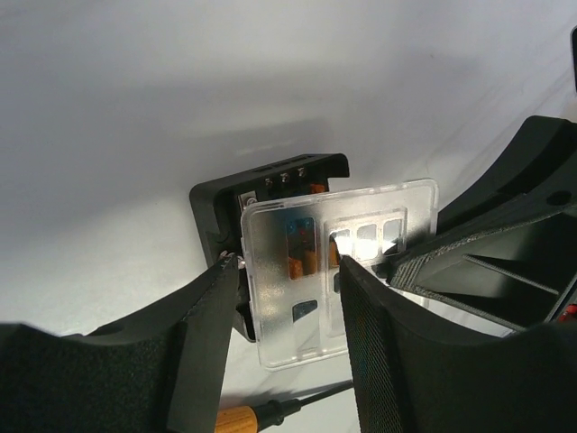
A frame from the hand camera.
Q: lateral offset of the screwdriver seen at (x=245, y=419) from the end effector's fingertips.
Answer:
2.0 cm to the left
